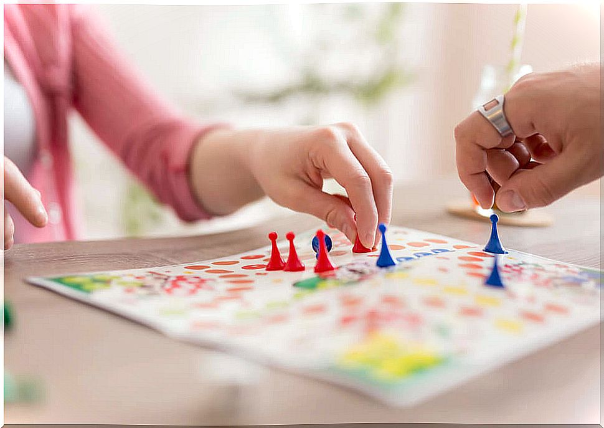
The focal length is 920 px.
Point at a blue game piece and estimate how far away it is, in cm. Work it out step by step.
Position in the image: (384, 250)
Endpoints: (382, 223), (386, 266)
Size in pixels = √((386 − 382)² + (266 − 223)²) = 43 px
Real size ≈ 3.1 cm
Depth = focal length × real size ÷ size in pixels = 920 × 3.1 ÷ 43 = 66.3 cm
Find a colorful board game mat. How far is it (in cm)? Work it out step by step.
Position in the image: (359, 309)
Endpoints: (28, 278), (599, 318)
Size in pixels = √((599 − 28)² + (318 − 278)²) = 572 px
Real size ≈ 34.8 cm
Depth = focal length × real size ÷ size in pixels = 920 × 34.8 ÷ 572 = 56.0 cm
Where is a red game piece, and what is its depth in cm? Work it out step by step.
Position in the image: (322, 255)
Endpoints: (320, 230), (324, 271)
Size in pixels = √((324 − 320)² + (271 − 230)²) = 41 px
Real size ≈ 2.9 cm
Depth = focal length × real size ÷ size in pixels = 920 × 2.9 ÷ 41 = 65.1 cm
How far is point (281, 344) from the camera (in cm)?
51.8
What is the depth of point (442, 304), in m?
0.56
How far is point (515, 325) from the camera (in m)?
0.54
